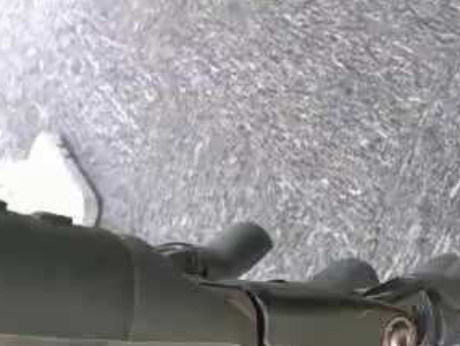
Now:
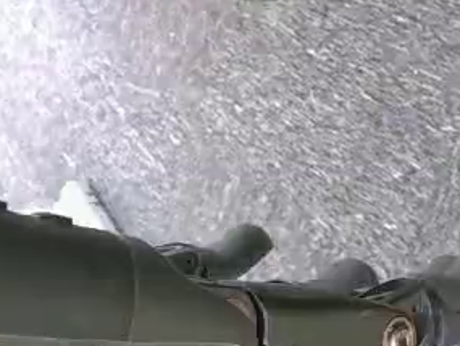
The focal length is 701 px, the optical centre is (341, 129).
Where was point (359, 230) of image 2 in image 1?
[324, 194]
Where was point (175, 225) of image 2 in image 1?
[144, 181]
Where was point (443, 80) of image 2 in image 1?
[413, 52]
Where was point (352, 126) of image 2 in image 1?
[324, 93]
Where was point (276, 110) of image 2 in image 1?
[250, 73]
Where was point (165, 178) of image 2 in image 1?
[137, 134]
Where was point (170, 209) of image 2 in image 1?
[140, 165]
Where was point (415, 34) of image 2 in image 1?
[389, 5]
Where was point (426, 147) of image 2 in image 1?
[394, 117]
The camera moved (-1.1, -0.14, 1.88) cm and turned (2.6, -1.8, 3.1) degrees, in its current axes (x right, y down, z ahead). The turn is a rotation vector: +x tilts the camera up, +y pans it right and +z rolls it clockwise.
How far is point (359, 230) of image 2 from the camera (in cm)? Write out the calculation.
Same point in image 1: (324, 194)
Lens distortion: small
With the camera's turn undone = (324, 194) rotated by (-2.6, 1.8, -3.1) degrees = (350, 226)
Disparity in x = 350 - 359 = -9 px, too small to triangulate
Depth by eye ~ 98.1 cm
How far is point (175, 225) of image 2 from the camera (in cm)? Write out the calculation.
Same point in image 1: (144, 181)
Lens distortion: small
With the camera's turn undone = (144, 181) rotated by (-2.6, 1.8, -3.1) degrees = (171, 223)
Disparity in x = 171 - 175 = -4 px, too small to triangulate
Depth by eye ~ 141.7 cm
